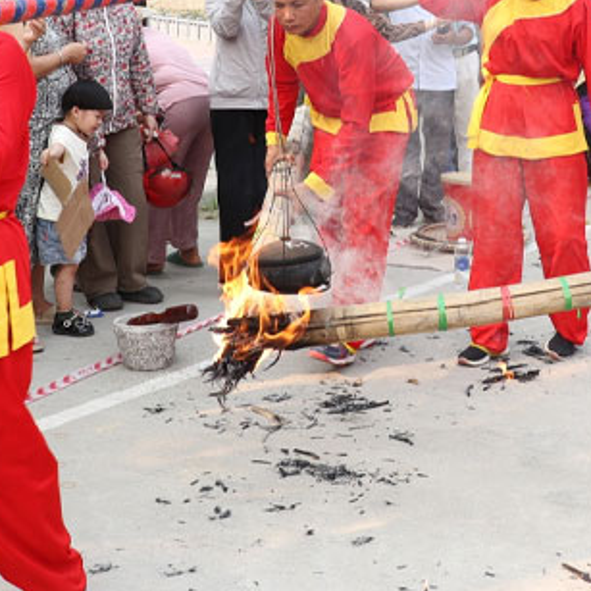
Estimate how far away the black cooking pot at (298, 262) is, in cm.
468.0
